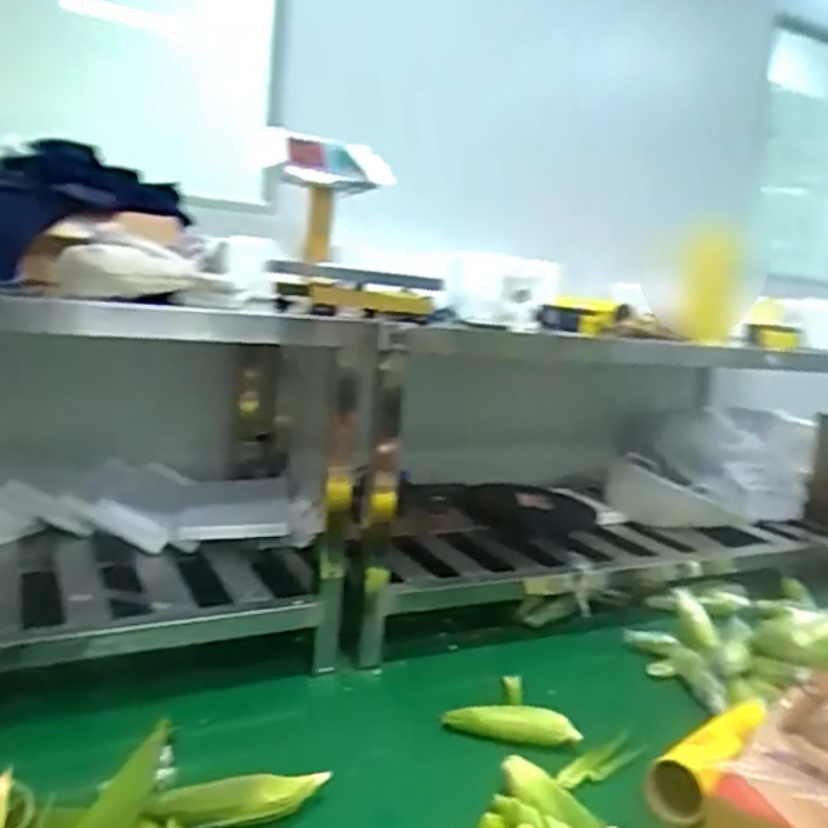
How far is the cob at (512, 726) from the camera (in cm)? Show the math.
Endpoints: (440, 719), (582, 735)
Physical size ≈ 27.5 cm
Apparent size = √((582 - 440)² + (735 - 719)²) = 143 px
Focal length ≈ 770 px
Depth = focal length × physical size / apparent size = 770 × 27.5 / 143 = 148.1 cm
